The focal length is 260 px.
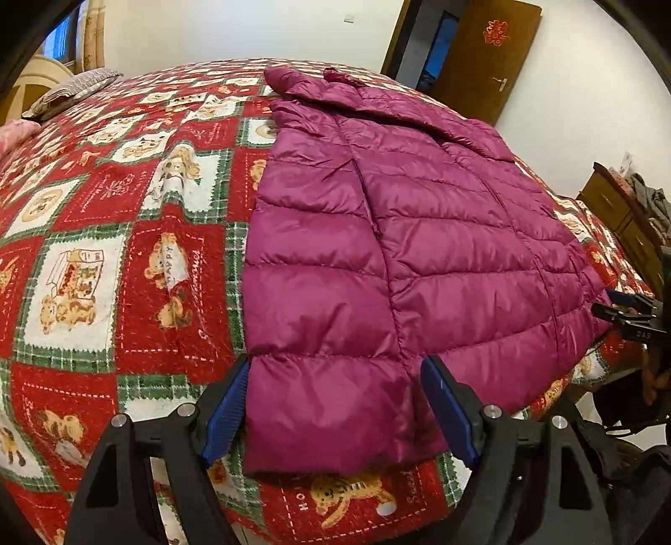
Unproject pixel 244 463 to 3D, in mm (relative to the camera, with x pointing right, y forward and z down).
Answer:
(-38, 83, 71)

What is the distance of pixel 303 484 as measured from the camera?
9.4cm

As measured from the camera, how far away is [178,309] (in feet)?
0.340

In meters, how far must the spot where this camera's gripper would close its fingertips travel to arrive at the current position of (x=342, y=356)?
0.021

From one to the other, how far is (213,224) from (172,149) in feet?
0.345

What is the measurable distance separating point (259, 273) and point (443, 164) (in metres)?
0.227

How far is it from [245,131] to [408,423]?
0.941ft

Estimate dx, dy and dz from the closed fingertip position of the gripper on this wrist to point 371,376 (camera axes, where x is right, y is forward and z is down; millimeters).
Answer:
(15, -24, 3)

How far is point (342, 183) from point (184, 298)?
129mm

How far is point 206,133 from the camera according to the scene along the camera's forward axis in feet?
0.691

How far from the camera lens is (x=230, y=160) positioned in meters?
0.181

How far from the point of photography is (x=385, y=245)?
15.1cm

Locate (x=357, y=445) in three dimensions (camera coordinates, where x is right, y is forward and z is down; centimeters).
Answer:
(0.8, 9.0, 6.3)

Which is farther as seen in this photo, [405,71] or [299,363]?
[405,71]

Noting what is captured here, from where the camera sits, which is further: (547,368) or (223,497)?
(547,368)

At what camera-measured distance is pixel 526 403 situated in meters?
0.129

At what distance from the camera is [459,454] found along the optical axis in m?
0.064

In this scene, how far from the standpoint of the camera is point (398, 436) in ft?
0.334

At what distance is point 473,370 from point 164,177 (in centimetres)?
23.7

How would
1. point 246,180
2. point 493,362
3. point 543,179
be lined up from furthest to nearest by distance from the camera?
1. point 543,179
2. point 246,180
3. point 493,362

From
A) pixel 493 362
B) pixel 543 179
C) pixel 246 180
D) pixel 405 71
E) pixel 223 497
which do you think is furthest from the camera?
pixel 405 71

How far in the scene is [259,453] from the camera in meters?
0.082

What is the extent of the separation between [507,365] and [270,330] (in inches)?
5.35

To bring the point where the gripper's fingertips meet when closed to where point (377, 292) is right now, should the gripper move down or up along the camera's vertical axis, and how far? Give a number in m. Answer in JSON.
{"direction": "up", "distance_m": 0.033}

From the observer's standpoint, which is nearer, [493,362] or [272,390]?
[272,390]

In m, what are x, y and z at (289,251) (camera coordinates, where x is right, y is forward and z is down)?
(-0.025, 0.131, -0.019)

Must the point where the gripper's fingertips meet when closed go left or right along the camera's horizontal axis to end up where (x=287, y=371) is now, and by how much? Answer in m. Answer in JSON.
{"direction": "left", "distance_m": 0.020}
